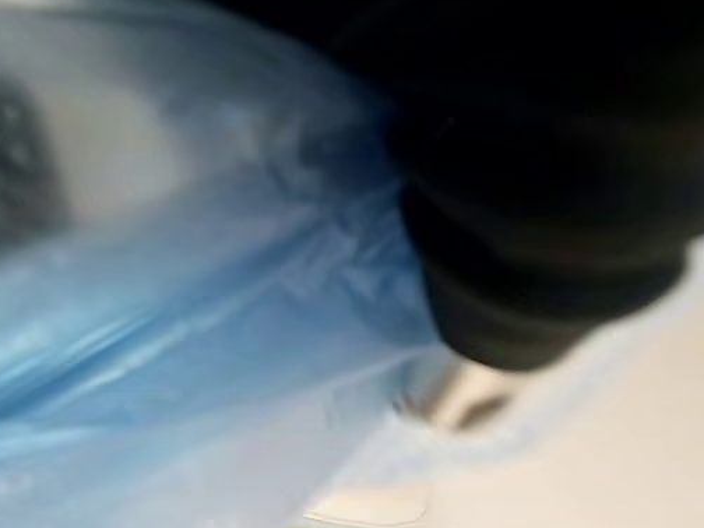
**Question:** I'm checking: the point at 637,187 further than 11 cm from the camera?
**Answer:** No.

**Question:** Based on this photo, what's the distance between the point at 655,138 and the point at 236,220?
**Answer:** 7 cm.

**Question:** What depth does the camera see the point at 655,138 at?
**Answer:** 6 cm.

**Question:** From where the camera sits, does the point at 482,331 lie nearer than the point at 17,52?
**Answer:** No.

